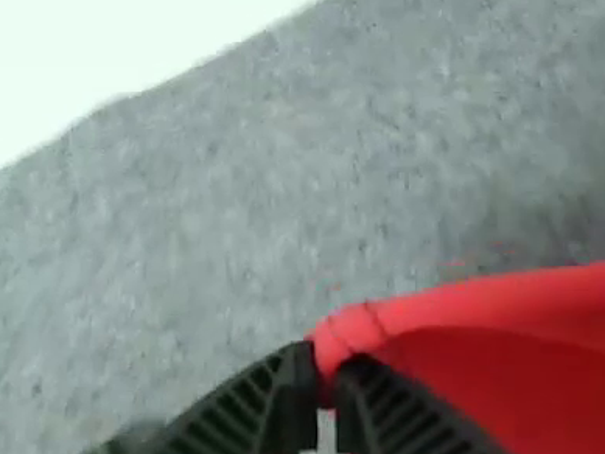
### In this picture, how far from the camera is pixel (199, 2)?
33.4 centimetres.

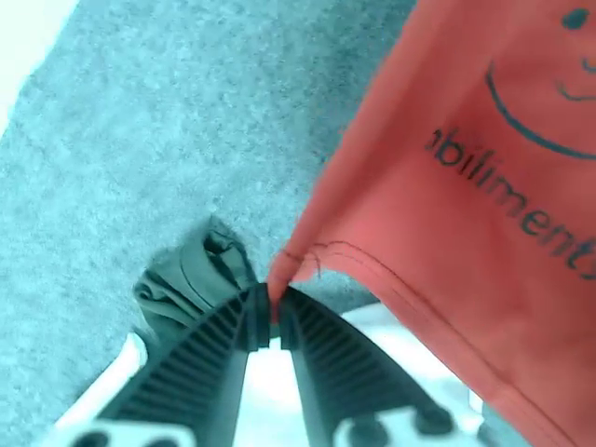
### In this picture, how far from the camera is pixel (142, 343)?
29.0 centimetres.

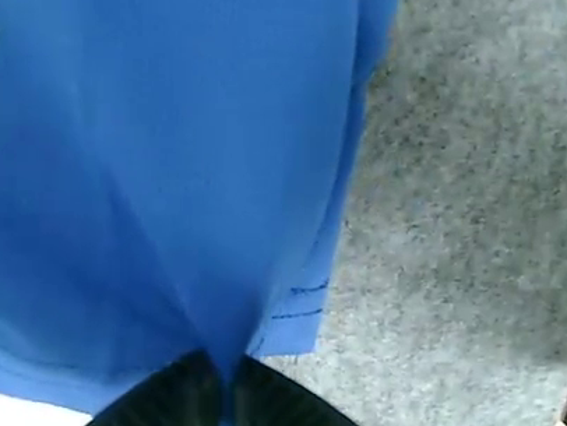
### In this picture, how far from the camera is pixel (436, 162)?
16.7 centimetres.

